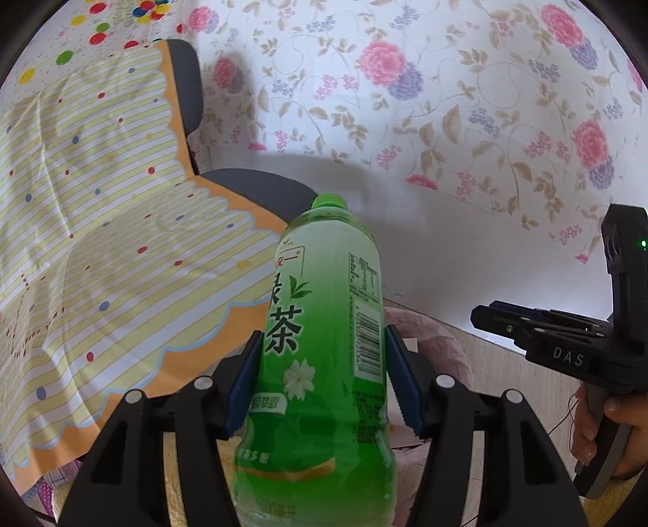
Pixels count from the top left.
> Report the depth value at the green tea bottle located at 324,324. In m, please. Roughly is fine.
Roughly 0.09 m from the viewpoint.
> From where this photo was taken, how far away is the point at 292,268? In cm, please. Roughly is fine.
Approximately 11 cm.
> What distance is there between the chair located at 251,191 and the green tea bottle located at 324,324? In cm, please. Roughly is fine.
Straight line: 31 cm.
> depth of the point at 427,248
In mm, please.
The point at 427,248 sits about 632 mm away.
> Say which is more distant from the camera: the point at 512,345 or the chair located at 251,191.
The farther one is the point at 512,345.
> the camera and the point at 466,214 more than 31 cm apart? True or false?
true
